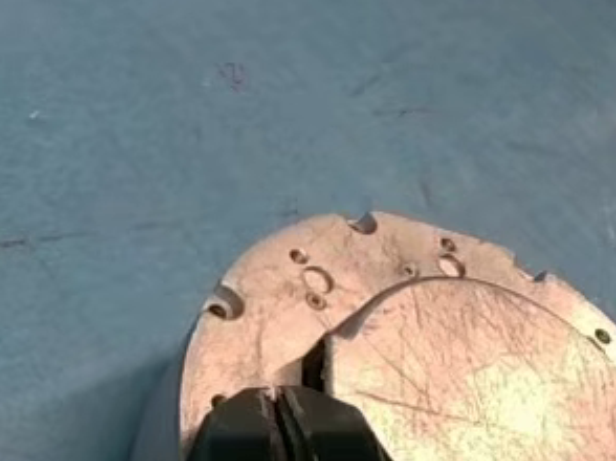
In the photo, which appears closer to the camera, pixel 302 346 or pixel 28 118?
pixel 302 346

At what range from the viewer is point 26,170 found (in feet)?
0.560

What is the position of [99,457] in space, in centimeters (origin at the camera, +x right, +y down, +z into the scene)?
(-3.6, 4.0, 13.8)

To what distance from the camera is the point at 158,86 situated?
0.681 ft

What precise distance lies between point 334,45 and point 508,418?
0.554ft

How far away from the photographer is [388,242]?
134mm

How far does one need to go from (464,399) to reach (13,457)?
7.3 centimetres

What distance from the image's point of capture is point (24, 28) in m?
0.196

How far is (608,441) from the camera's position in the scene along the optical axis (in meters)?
0.120

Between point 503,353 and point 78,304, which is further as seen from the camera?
point 78,304

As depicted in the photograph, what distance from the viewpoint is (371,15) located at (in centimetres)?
28.2

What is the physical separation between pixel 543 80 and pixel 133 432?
22.8 centimetres

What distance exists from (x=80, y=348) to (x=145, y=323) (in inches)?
0.62

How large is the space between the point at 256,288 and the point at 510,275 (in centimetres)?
4.4

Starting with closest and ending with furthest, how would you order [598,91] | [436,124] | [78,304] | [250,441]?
[250,441] < [78,304] < [436,124] < [598,91]

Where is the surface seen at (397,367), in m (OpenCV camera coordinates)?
(0.012, 0.018, 0.112)

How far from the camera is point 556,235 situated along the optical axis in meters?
0.264

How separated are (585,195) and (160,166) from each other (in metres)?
0.156

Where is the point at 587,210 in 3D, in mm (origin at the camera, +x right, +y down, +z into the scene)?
(89, -6, 281)

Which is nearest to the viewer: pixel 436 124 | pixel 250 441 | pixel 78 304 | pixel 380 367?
pixel 250 441

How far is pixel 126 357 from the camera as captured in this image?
0.508 ft

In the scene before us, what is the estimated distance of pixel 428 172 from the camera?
0.247 m
